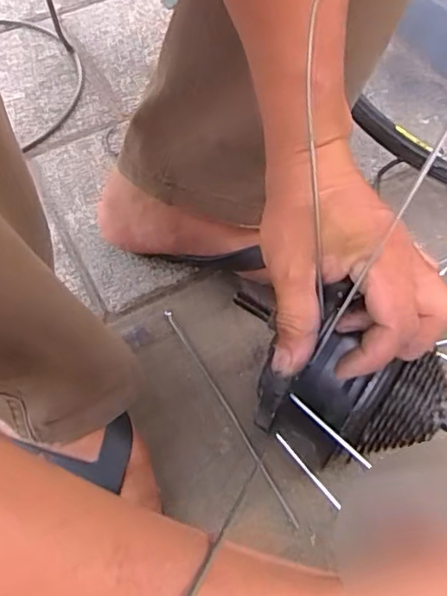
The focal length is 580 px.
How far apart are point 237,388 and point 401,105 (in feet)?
1.371

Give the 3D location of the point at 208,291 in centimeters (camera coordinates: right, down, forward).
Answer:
(-1.4, -0.7, 55.7)

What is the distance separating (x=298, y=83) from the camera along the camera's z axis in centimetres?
32.3

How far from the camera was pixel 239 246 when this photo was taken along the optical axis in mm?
501

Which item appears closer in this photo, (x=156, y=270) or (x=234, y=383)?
(x=234, y=383)

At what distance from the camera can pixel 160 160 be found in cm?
47.2

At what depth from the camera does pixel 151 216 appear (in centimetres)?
50.4

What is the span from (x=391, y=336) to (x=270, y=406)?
4.27 inches

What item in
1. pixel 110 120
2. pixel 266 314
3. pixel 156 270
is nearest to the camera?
pixel 266 314

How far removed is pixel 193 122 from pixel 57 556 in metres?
0.337

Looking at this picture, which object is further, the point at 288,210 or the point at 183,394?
the point at 183,394

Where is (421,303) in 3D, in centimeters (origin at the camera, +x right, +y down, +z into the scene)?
(11.1, 0.3, 32.2)

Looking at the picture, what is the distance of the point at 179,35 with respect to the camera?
1.377ft

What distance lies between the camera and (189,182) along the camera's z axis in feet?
1.552

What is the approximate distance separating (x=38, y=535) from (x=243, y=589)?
3.06 inches

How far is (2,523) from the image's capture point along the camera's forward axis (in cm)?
18.7

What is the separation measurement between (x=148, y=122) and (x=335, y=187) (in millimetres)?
198

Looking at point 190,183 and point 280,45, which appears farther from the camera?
point 190,183

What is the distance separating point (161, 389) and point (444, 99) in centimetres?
49.4

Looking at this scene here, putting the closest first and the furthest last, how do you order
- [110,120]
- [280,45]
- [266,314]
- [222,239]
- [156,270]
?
[280,45] < [266,314] < [222,239] < [156,270] < [110,120]

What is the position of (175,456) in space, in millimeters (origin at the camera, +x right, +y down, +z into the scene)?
(-39, 127, 472)

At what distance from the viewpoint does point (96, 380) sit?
0.361 meters

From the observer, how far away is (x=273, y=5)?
31.1 cm
